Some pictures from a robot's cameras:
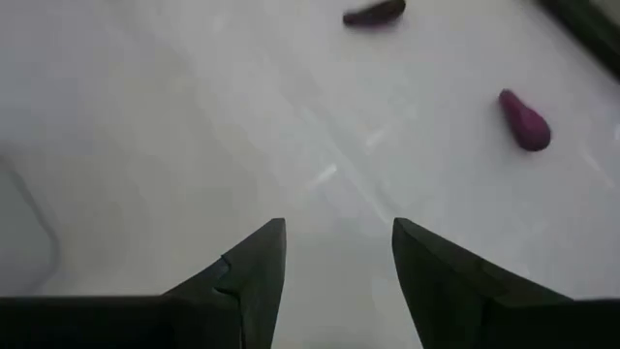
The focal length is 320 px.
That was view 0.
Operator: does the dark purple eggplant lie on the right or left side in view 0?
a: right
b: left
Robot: a
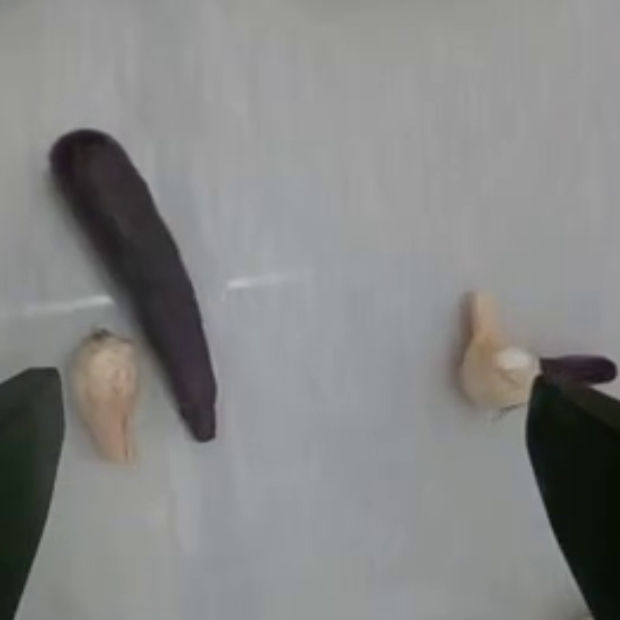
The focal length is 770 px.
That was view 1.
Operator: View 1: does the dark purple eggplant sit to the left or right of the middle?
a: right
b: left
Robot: b
